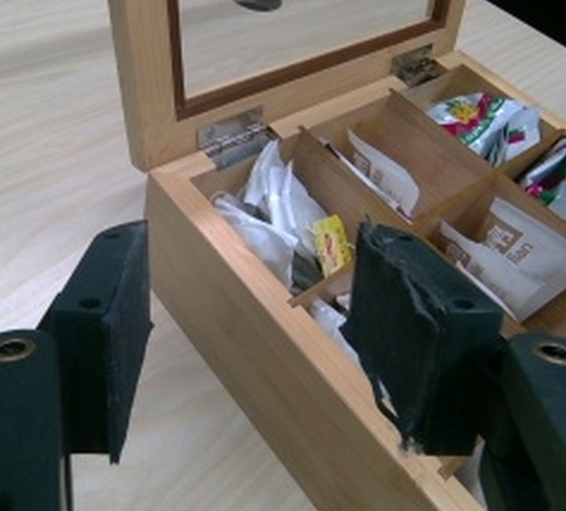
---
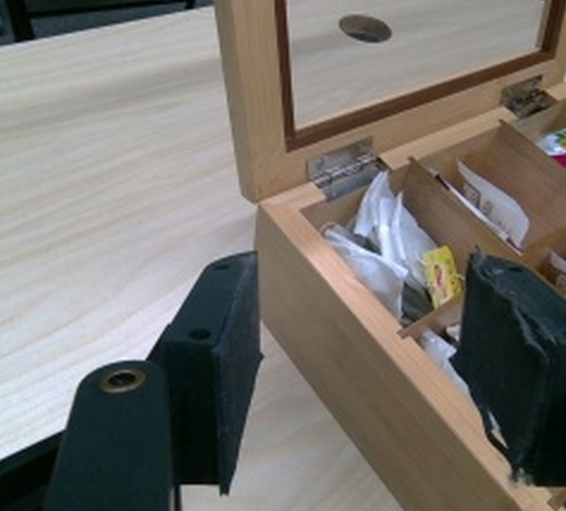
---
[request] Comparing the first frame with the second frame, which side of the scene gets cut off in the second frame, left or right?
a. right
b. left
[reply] a. right
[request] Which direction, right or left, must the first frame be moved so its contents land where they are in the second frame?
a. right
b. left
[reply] a. right
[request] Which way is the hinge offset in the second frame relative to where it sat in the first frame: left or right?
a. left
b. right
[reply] b. right
